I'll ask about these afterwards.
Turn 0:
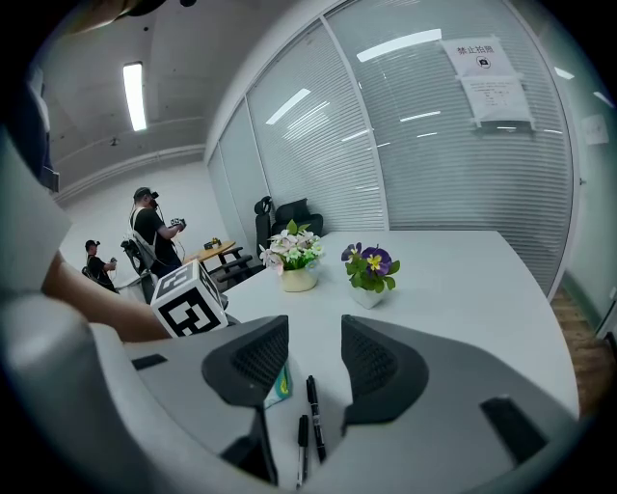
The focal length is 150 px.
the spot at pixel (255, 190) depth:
1.59 m
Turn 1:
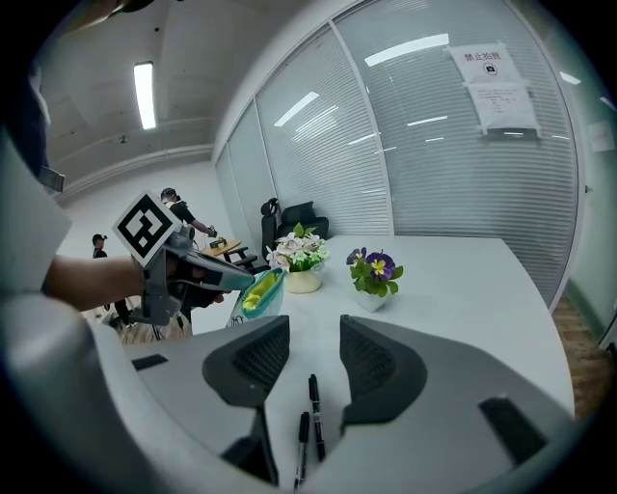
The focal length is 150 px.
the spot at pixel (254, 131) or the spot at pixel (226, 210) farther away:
The spot at pixel (226, 210)
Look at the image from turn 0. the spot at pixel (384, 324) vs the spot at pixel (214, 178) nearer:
The spot at pixel (384, 324)
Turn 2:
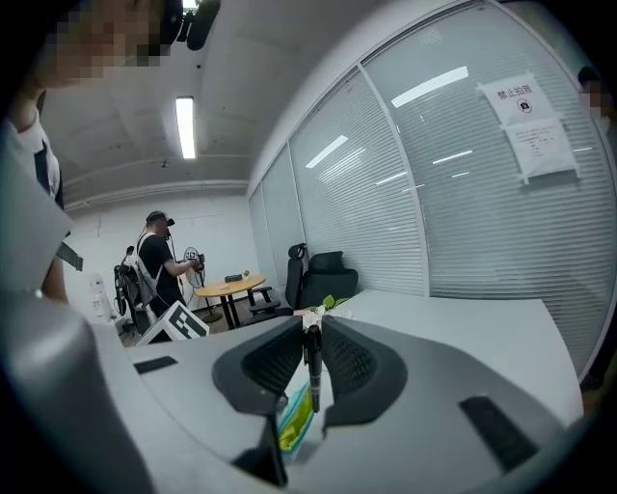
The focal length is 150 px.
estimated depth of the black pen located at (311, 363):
0.10 m
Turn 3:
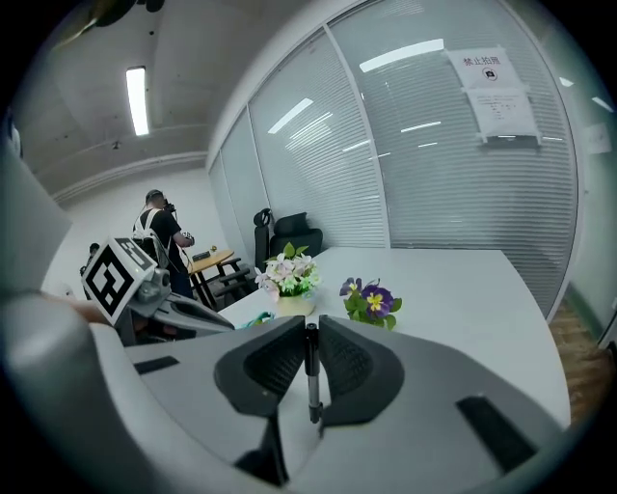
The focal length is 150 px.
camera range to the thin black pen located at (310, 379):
0.11 m
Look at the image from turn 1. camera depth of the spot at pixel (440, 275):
0.35 m
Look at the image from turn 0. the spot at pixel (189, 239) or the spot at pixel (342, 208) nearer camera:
The spot at pixel (342, 208)
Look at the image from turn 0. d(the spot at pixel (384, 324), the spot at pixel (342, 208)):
0.94 m
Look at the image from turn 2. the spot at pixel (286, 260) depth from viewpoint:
1.97 m
